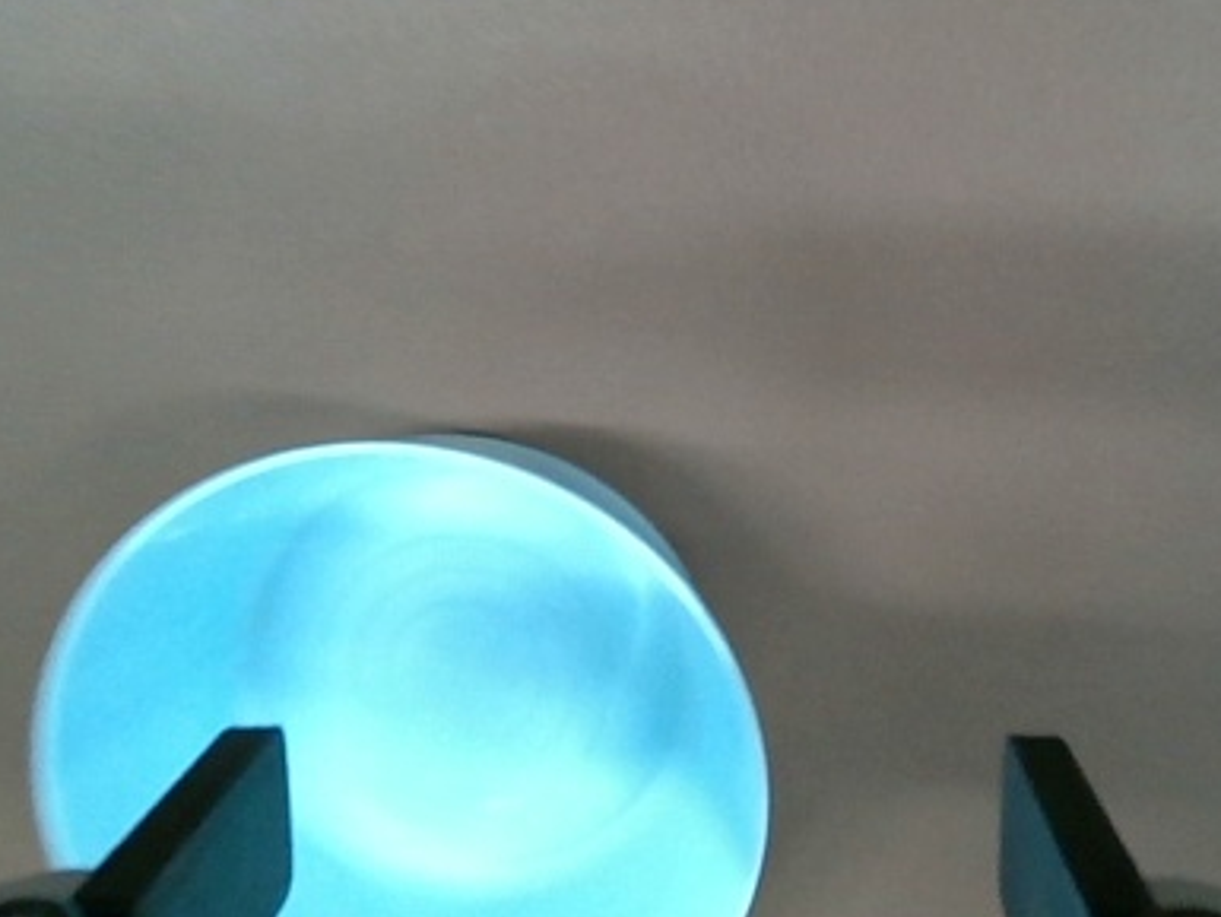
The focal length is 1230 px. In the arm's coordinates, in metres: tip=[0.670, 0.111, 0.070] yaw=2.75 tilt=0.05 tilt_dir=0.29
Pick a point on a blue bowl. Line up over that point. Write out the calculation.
Blue bowl: pixel (493, 667)
Where the gripper would land: (686, 598)
Gap right in the image ≈ -0.038 m
Gap up in the image ≈ -0.017 m
Image right, in the arm's axes = (cos(yaw), sin(yaw)) = (cos(2.75), sin(2.75)) = (-0.924, 0.382)
Image up, in the arm's axes = (-sin(yaw), cos(yaw)) = (-0.382, -0.924)
Move = gap right * image right + gap up * image up = -0.038 * (-0.924, 0.382) + (-0.017) * (-0.382, -0.924) = (0.042, 0.001) m
New position = tip + move = (0.670, 0.111) + (0.042, 0.001) = (0.712, 0.112) m
Length of the move = sqrt(0.042^2 + 0.001^2) = 0.042 m
Lined up already (within 0.02 m)? 0.042 >= 0.02, so no
